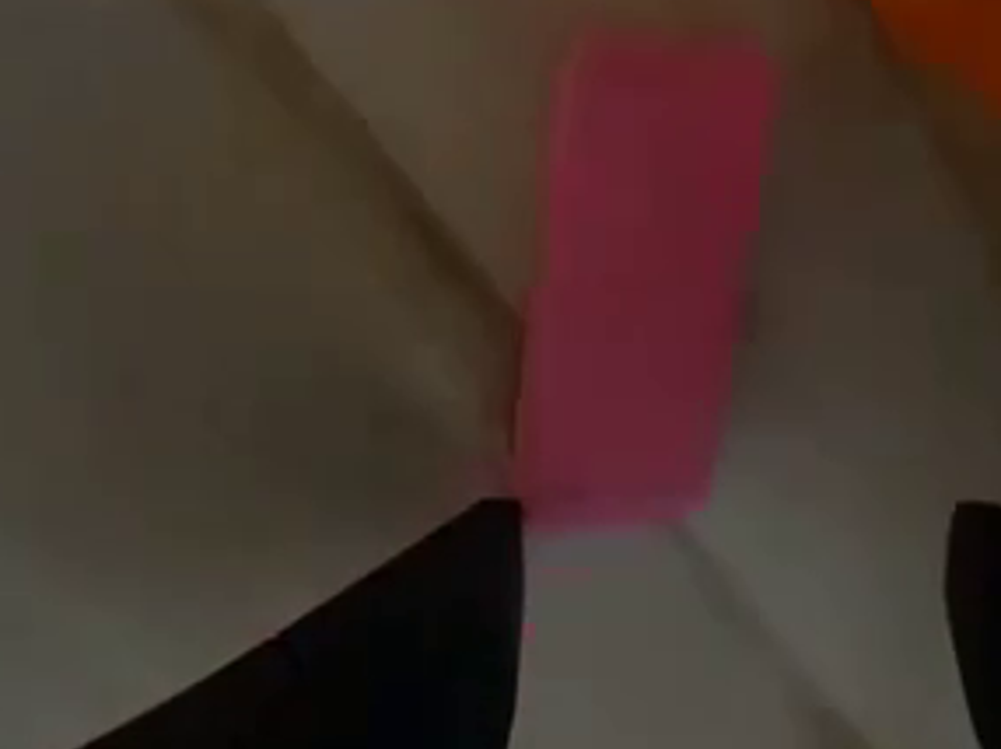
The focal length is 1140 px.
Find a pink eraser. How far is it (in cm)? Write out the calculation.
Position in the image: (645, 271)
Edge pixels: (607, 525), (671, 39)
Apparent span = √((671 - 607)² + (525 - 39)²) = 490 px
Real span ≈ 5.1 cm
Depth = focal length × real span / apparent span = 1140 × 5.1 / 490 = 11.9 cm
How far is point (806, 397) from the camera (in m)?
0.131
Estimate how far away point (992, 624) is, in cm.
9.5
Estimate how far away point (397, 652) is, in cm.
7.3
